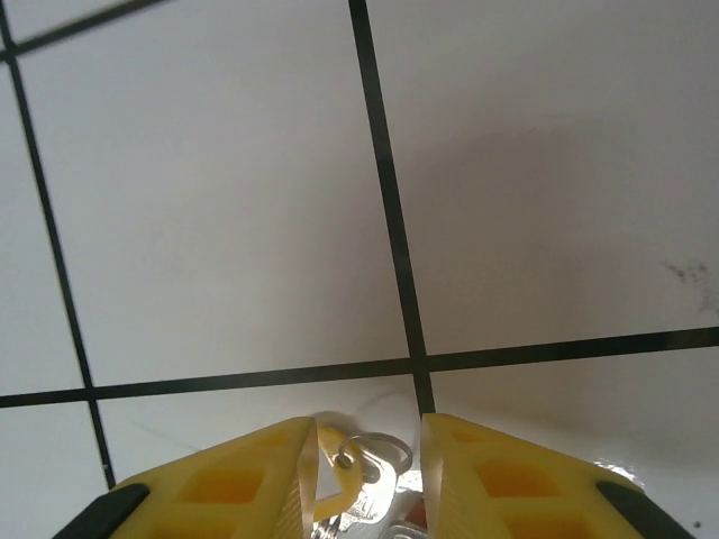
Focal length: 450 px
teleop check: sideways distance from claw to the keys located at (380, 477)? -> Just about 0.003m to the right.
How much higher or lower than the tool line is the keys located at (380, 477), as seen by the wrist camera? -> Just 0.023m down.
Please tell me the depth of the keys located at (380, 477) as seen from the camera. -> 0.111m from the camera.
